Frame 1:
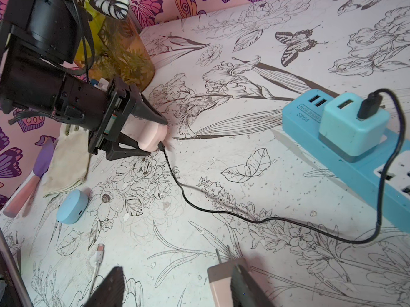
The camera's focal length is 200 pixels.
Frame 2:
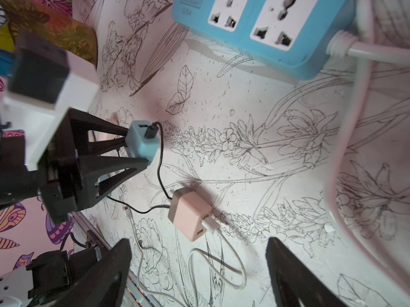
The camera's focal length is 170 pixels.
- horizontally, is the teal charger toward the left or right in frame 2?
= left
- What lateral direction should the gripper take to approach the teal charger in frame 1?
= right
